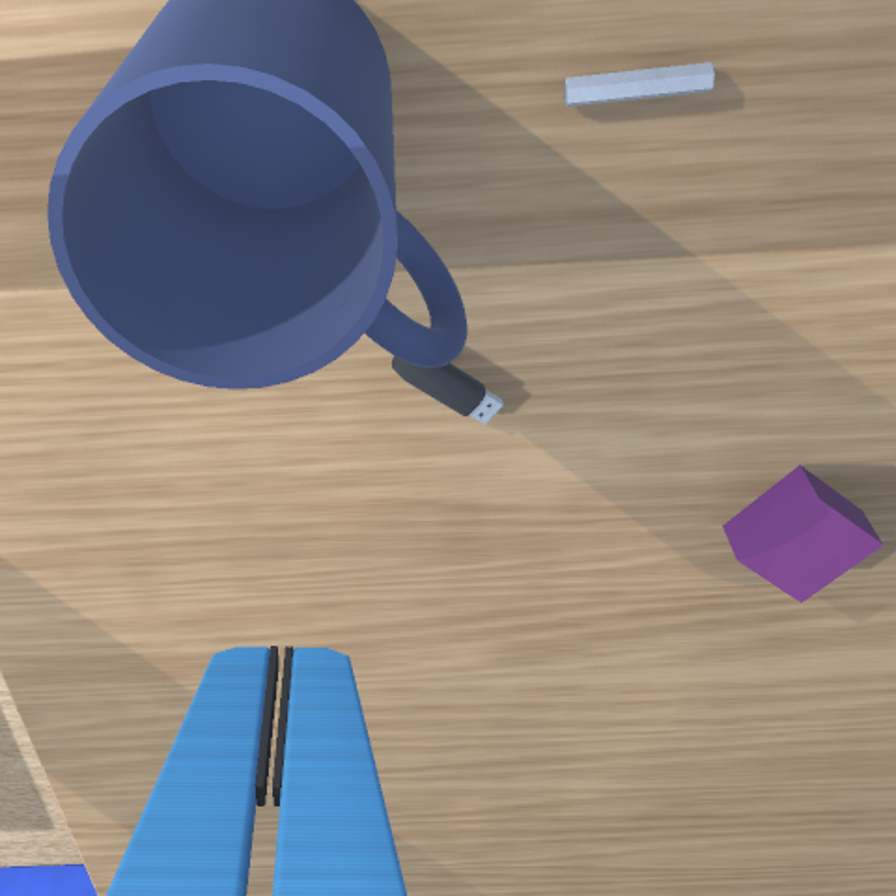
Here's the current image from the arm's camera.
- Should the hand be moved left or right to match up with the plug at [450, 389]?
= right
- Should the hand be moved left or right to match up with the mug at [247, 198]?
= left
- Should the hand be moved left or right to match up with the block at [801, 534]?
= right
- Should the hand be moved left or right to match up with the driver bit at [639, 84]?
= right
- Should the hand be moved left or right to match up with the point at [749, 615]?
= right
